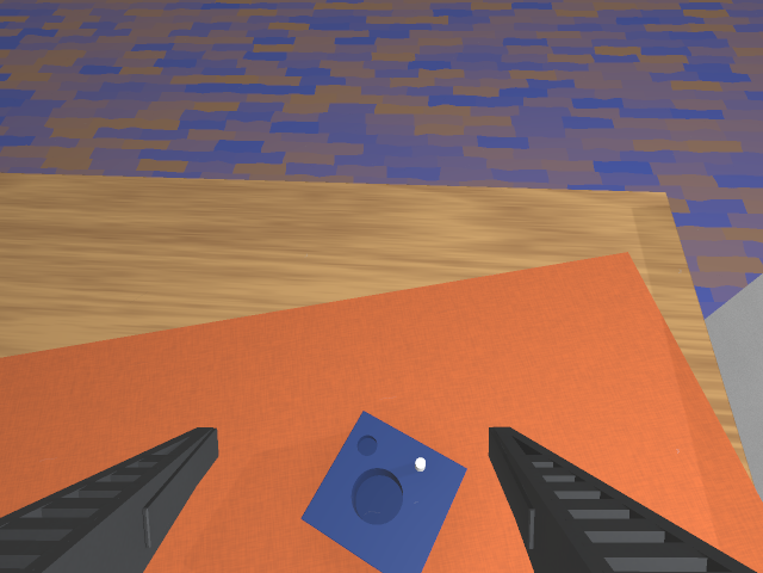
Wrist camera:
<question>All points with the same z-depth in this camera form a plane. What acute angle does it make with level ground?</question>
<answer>30°.</answer>
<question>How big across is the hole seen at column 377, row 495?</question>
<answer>4 centimeters.</answer>
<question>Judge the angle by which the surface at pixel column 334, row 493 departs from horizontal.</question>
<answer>0°.</answer>
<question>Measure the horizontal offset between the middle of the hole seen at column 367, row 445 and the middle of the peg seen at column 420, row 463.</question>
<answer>4 centimeters.</answer>
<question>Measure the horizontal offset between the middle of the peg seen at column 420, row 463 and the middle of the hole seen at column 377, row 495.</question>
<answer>4 centimeters.</answer>
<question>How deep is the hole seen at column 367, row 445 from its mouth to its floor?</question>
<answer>1 centimeter.</answer>
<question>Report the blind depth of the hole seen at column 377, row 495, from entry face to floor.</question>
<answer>3 centimeters.</answer>
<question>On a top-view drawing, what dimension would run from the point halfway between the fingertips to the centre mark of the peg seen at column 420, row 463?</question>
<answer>4 centimeters.</answer>
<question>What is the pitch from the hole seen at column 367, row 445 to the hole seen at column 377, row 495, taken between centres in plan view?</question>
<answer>4 centimeters.</answer>
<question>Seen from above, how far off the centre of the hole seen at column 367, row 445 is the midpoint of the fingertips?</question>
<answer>5 centimeters.</answer>
